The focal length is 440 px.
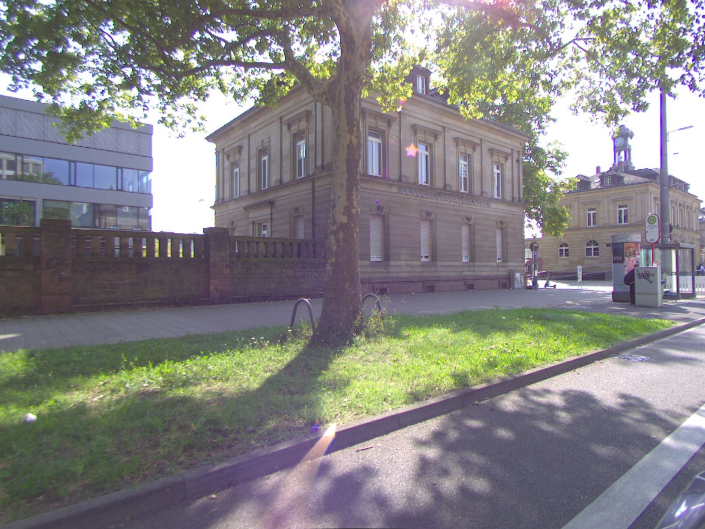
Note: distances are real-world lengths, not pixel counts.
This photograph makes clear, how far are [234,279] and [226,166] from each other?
544 inches

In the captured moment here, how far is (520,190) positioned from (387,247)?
503 inches

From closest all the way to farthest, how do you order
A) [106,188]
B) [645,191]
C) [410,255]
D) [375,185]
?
[375,185] < [410,255] < [106,188] < [645,191]

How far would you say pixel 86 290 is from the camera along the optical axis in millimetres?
12859

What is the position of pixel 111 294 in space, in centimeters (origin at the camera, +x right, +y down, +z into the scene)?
(-726, 87, 1328)

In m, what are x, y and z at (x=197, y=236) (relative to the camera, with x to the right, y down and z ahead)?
(-5.31, -0.90, 15.06)

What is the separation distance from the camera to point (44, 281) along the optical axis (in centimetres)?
1218

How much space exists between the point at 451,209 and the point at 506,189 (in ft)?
19.6

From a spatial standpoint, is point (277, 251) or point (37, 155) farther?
point (37, 155)

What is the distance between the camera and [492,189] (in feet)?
86.7

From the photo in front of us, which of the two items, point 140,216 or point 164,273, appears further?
point 140,216

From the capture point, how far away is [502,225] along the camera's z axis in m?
27.1

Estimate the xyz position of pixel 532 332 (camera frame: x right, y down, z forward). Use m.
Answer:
(3.70, 1.34, 8.97)

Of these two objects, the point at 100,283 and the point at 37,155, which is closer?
the point at 100,283

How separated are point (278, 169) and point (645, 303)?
671 inches

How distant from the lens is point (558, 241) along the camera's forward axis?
177ft

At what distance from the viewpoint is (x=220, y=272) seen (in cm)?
1533

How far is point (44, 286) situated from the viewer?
12150 millimetres

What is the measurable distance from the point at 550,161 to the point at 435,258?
65.7 ft

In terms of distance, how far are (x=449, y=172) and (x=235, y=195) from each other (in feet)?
42.6

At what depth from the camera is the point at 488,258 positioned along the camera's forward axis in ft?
84.5

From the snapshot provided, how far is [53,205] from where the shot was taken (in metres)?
41.1

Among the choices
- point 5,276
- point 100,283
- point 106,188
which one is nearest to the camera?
point 5,276
